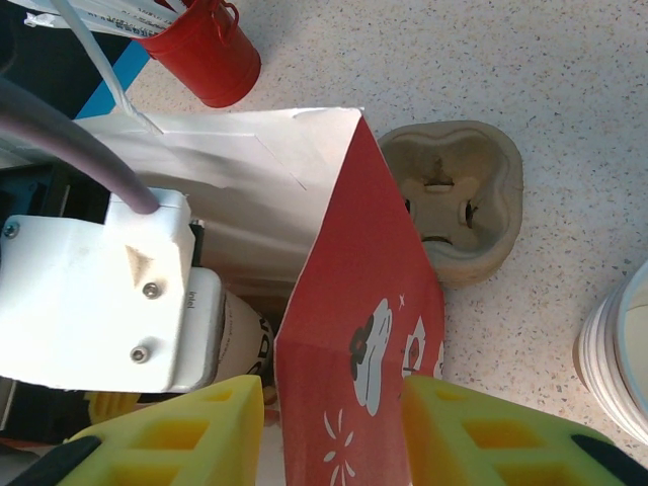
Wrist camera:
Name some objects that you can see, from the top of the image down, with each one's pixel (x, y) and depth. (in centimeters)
red metal bucket: [206, 49], 39.7 cm
red paper bag: [365, 313], 11.9 cm
stack of paper cups: [611, 358], 14.5 cm

